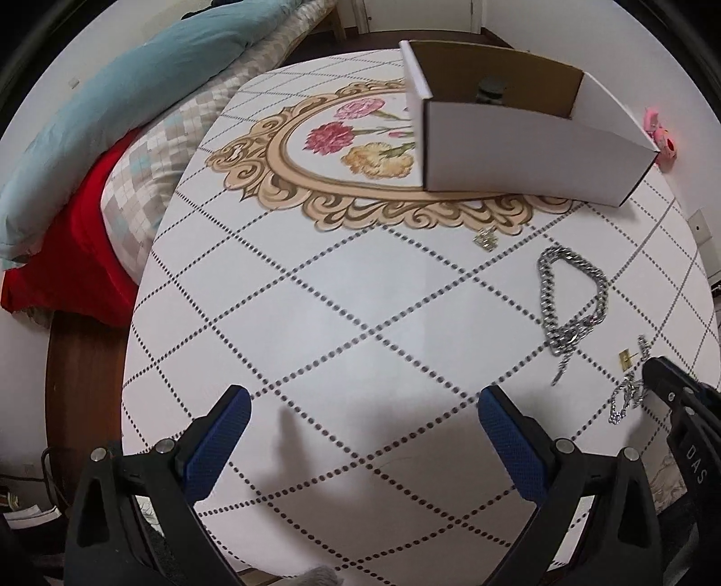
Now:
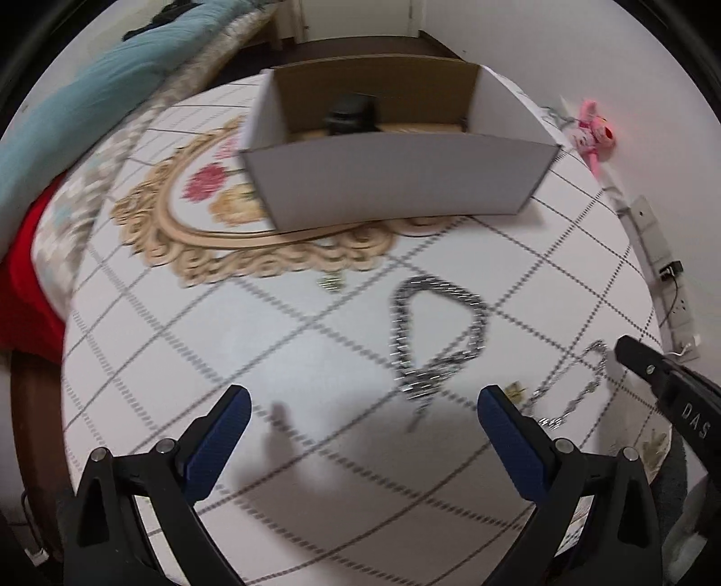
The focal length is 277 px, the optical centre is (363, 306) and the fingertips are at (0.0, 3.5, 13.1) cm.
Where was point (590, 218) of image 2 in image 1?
[668, 221]
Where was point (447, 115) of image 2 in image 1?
[556, 111]
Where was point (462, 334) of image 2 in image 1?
[590, 301]
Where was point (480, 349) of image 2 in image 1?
[604, 315]
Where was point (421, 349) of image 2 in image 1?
[563, 309]
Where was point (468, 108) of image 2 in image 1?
[573, 109]
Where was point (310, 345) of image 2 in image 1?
[471, 295]
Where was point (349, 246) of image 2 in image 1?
[495, 211]
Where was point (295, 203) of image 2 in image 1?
[456, 162]
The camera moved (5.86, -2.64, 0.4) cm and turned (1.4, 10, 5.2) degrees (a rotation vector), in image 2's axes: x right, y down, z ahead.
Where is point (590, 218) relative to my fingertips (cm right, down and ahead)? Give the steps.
Same point in image 1: (668, 221)
Lens distortion: too large to triangulate
Estimated depth ~ 17.4 cm
Right of the camera ~ 20.1 cm
Down from the camera ~ -7.8 cm
Offset = (right, down, depth) - fingertips = (20.1, -7.8, 17.4) - (0.0, 3.5, 13.1) = (20.1, -11.3, 4.3) cm
Is that point where the fingertips would close? no
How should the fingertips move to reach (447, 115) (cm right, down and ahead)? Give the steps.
Same point in image 1: (556, 111)
Lens distortion: too large to triangulate
Estimated depth ~ 19.7 cm
Right of the camera ~ 7.6 cm
Down from the camera ~ -17.1 cm
Offset = (right, down, depth) - fingertips = (7.6, -17.1, 19.7) - (0.0, 3.5, 13.1) = (7.6, -20.6, 6.6) cm
Is that point where the fingertips would close? no
